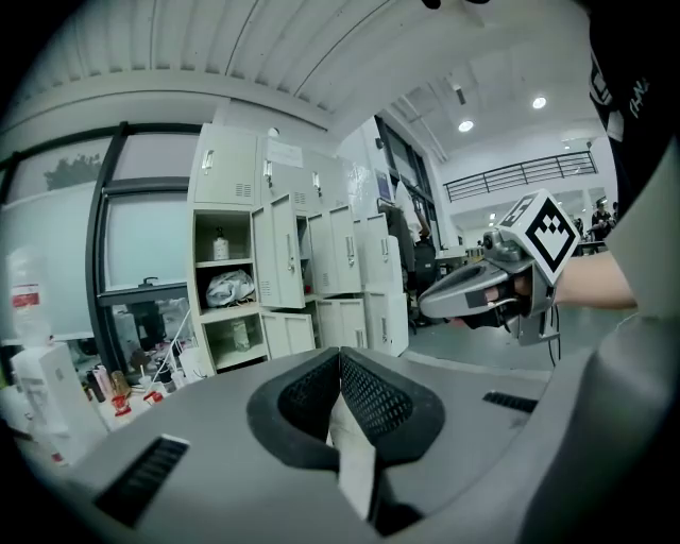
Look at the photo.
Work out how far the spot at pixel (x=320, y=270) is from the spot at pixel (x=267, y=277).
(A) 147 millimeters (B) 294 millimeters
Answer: (B) 294 millimeters
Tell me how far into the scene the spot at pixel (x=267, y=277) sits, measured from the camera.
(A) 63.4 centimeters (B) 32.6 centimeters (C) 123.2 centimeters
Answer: (A) 63.4 centimeters
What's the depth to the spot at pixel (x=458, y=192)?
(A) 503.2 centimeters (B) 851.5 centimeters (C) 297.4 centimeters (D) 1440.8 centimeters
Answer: (A) 503.2 centimeters
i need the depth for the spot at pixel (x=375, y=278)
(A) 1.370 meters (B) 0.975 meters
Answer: (B) 0.975 meters
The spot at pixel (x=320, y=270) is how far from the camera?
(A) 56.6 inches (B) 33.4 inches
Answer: (B) 33.4 inches
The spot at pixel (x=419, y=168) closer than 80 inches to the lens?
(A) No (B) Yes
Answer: (A) No
